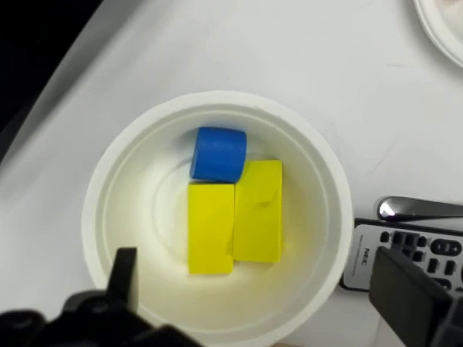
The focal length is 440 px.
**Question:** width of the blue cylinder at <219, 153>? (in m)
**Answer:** 0.031 m.

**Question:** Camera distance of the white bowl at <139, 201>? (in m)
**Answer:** 0.291 m.

